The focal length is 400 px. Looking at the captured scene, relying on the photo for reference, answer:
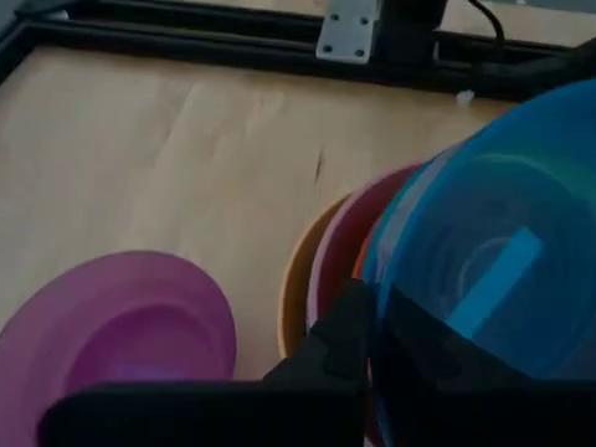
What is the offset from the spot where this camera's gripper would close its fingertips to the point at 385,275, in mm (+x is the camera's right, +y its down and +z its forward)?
(0, -8, -16)

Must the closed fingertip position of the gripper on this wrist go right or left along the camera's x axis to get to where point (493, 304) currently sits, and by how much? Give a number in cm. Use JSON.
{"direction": "right", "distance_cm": 4.9}

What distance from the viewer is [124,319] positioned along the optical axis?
10.43 inches

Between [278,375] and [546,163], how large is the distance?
0.390ft

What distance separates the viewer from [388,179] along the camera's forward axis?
7.58 inches

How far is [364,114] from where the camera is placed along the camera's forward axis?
1.218 ft

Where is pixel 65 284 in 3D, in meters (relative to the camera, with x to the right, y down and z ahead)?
(-0.128, 0.034, 0.234)

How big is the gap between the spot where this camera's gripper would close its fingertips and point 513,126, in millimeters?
67

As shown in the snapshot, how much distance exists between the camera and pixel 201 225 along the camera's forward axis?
12.09 inches

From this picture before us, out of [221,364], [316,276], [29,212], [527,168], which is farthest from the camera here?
[29,212]

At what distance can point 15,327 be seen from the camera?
0.708ft

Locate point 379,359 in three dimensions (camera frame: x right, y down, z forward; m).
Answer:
(0.018, 0.029, 0.085)

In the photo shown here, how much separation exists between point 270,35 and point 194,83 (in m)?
0.10

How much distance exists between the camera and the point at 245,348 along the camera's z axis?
0.831 feet

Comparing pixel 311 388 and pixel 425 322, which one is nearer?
pixel 311 388

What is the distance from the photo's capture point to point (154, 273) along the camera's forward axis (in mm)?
256

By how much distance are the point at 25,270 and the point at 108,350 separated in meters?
0.09

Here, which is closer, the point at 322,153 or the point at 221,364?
the point at 221,364

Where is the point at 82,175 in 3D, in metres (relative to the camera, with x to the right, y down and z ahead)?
(-0.172, -0.038, 0.339)

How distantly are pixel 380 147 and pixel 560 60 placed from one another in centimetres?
19.0

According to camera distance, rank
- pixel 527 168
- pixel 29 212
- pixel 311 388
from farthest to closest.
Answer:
pixel 29 212 → pixel 527 168 → pixel 311 388

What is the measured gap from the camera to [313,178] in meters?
0.33

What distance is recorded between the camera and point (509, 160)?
0.413 ft

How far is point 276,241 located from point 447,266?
17.7 centimetres

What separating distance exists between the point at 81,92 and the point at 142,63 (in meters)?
0.07

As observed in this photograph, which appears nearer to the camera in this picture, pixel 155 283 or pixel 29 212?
pixel 155 283

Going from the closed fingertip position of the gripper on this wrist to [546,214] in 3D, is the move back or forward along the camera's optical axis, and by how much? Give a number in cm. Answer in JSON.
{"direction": "forward", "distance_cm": 2.7}
